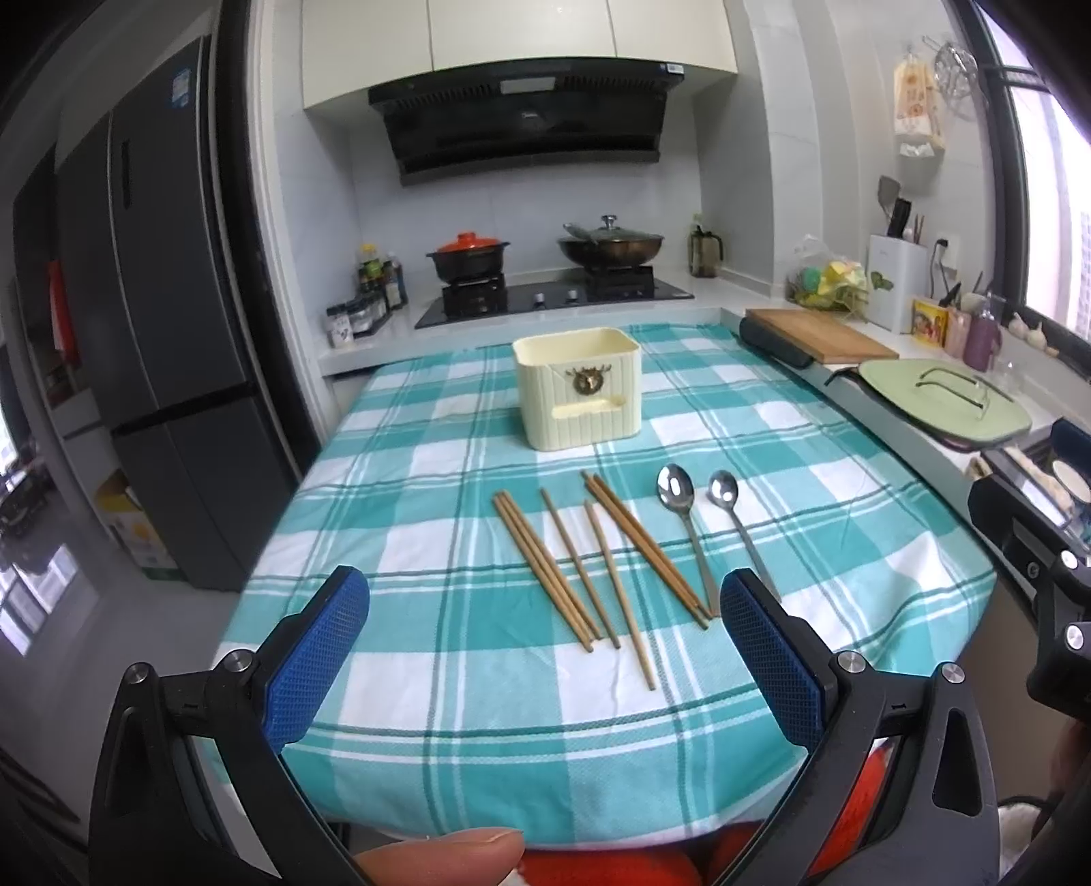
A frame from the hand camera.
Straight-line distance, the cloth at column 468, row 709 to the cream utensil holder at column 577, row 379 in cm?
approx. 38.8 centimetres

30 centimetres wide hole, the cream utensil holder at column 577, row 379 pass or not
yes

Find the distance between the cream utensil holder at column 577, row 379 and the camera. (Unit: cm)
approx. 51.7 centimetres

